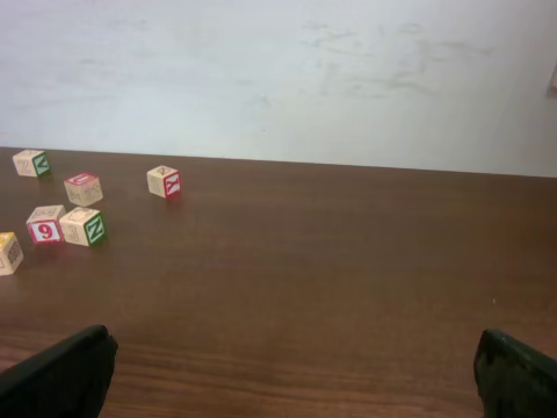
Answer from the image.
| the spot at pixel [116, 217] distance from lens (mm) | 470 |
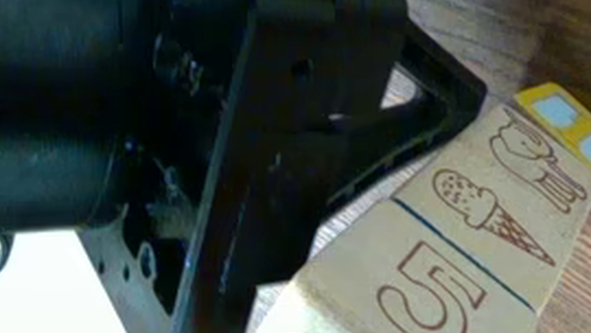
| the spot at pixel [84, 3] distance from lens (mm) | 108 |
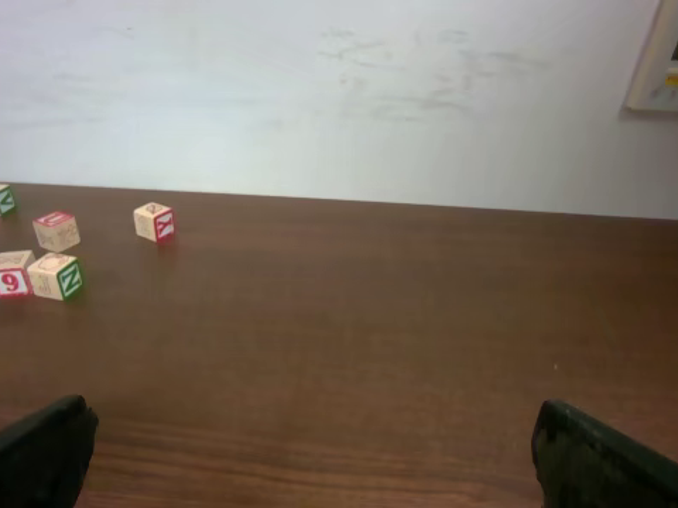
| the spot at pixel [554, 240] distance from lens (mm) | 563 |
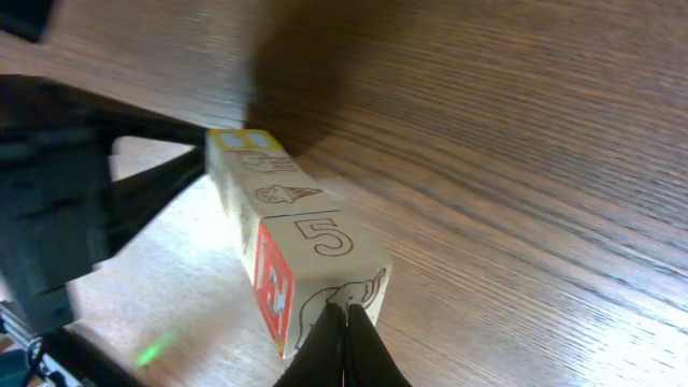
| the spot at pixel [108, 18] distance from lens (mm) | 221 |
